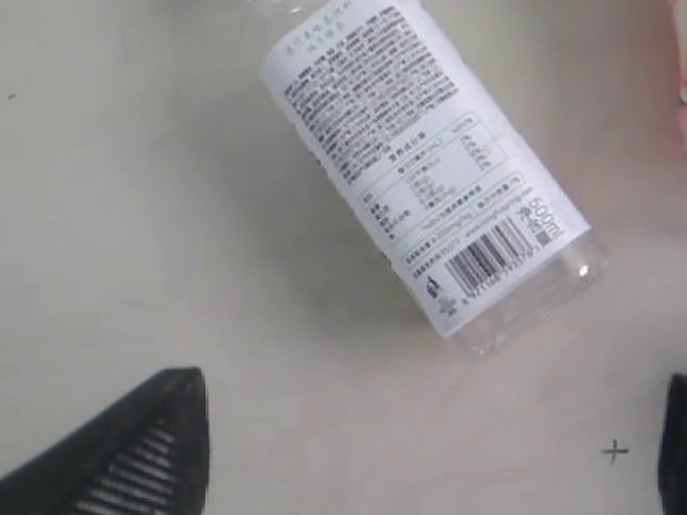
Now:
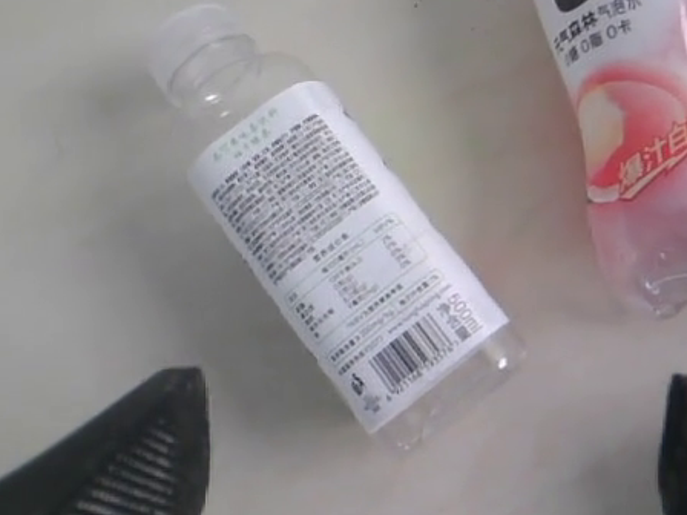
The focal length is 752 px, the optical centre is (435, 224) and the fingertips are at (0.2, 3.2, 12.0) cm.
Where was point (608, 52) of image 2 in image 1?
out of view
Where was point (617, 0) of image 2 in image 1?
out of view
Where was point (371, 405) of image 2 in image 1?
[447, 308]
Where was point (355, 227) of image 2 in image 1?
[433, 126]
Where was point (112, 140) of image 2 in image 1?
[181, 36]
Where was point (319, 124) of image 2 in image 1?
[396, 17]
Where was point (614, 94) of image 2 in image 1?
out of view
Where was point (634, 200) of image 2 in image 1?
out of view
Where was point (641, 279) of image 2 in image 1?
out of view
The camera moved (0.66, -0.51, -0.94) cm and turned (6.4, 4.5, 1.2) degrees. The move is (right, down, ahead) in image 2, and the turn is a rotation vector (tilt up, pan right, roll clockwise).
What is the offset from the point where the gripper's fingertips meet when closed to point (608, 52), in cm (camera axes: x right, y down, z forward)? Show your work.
Match in image 1: out of view, so can't triangulate
Depth ≈ 25.8 cm
Right of the camera = (x - centre x) · depth / focal length = (608 - 435) · 25.8 / 752 = 5.9 cm
Down from the camera = (y - centre y) · depth / focal length = (52 - 224) · 25.8 / 752 = -5.9 cm
From the fingertips = (right, down, depth) - fingertips = (5.9, -5.9, 25.8) - (0.2, 3.2, 12.0) = (5.7, -9.1, 13.8) cm
Is that point where the fingertips would close? no
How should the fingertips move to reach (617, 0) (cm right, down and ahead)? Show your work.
Match in image 1: out of view, so can't triangulate
Depth ≈ 25.5 cm
Right of the camera = (x - centre x) · depth / focal length = (617 - 435) · 25.5 / 752 = 6.2 cm
Down from the camera = (y - centre y) · depth / focal length = (0 - 224) · 25.5 / 752 = -7.6 cm
From the fingertips = (right, down, depth) - fingertips = (6.2, -7.6, 25.5) - (0.2, 3.2, 12.0) = (6.0, -10.8, 13.5) cm
Is that point where the fingertips would close? no
